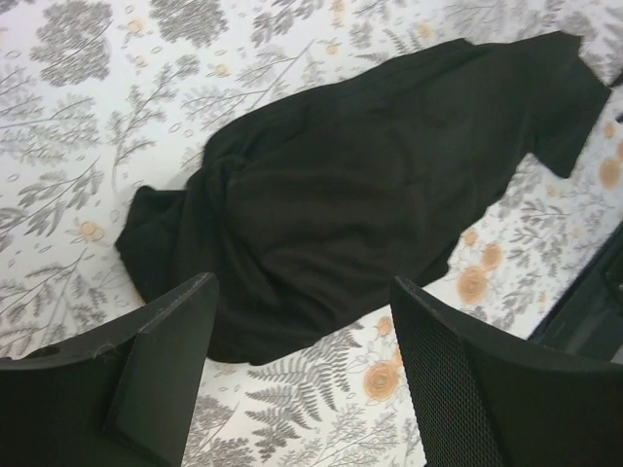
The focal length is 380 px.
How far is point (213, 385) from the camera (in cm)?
33.3
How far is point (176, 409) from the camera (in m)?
0.106
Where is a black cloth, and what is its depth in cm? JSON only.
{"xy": [347, 185], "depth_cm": 29.8}
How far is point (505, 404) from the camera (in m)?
0.062
